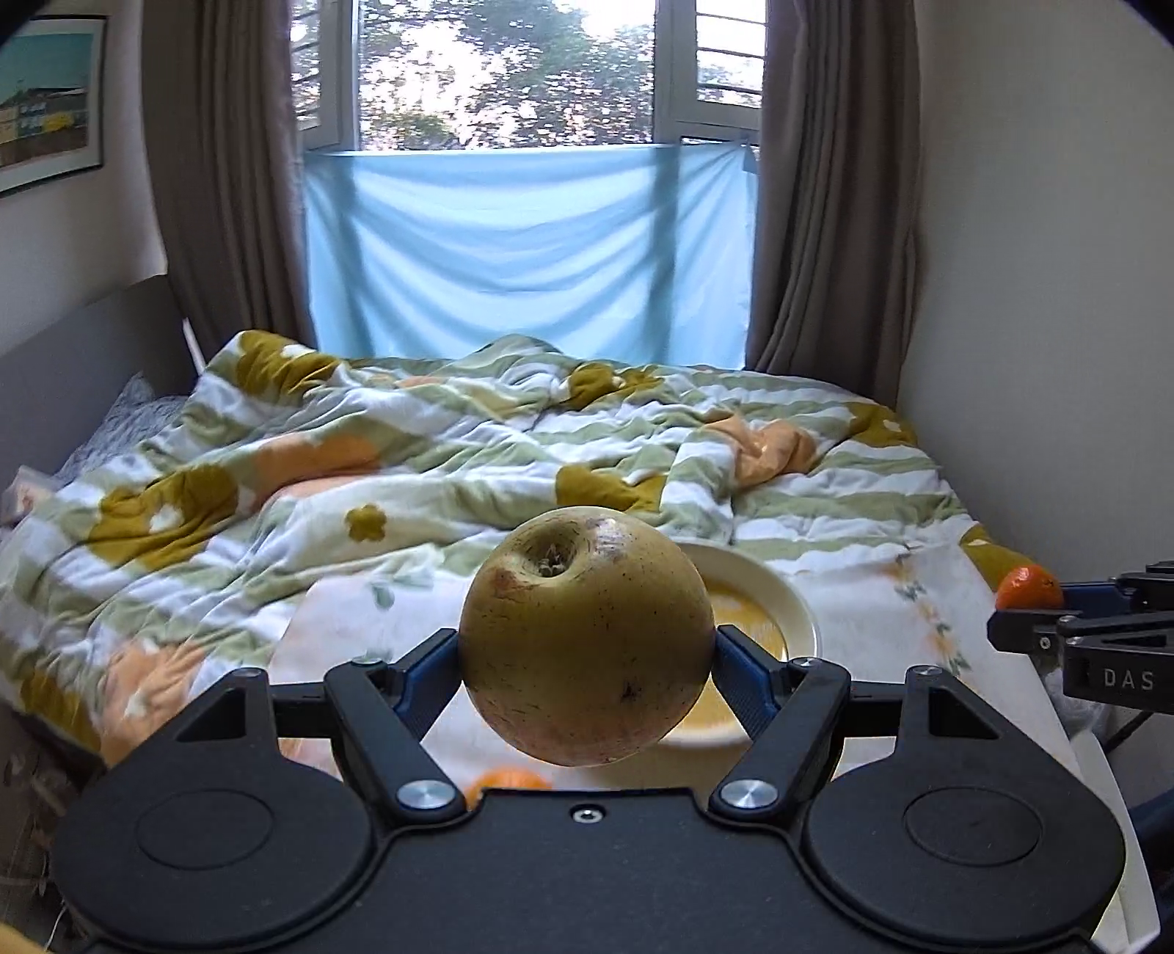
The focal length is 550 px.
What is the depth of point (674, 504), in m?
0.74
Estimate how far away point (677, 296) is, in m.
1.43
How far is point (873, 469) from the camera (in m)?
0.92
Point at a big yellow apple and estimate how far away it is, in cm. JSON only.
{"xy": [588, 614], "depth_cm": 11.4}
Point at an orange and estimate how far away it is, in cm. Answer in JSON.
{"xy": [523, 776], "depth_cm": 27.0}
